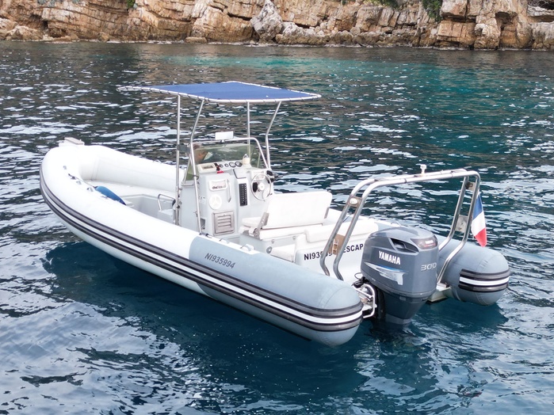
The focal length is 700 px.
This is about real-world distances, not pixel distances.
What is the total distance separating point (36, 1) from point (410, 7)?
1007 inches

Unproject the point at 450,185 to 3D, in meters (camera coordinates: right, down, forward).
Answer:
(3.13, -0.39, 12.49)

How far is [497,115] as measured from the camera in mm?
19665

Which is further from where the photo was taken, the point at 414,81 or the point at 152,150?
the point at 414,81

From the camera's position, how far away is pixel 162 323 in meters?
7.25

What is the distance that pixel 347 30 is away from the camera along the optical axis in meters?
47.6

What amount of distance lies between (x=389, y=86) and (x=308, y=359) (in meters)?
20.4

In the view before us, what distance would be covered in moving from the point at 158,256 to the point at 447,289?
3127mm

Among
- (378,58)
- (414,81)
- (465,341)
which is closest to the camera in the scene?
(465,341)

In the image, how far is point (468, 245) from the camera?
7.56m

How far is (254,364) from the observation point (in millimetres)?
6421

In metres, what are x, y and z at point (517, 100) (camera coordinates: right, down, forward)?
(7.78, -3.47, 22.35)

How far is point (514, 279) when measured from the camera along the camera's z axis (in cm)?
825

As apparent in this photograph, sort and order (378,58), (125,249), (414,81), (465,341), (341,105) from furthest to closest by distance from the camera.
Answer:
(378,58) > (414,81) > (341,105) > (125,249) > (465,341)

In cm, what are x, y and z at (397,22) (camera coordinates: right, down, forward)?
(813, -1248, 4685)

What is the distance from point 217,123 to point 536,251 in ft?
34.1

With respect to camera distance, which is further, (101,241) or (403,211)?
(403,211)

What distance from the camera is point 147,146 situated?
50.6 feet

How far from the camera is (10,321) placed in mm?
7288

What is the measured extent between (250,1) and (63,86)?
1022 inches

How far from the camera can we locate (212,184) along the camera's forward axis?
8.08m

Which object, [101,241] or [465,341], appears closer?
[465,341]

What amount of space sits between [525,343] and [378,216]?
4217mm
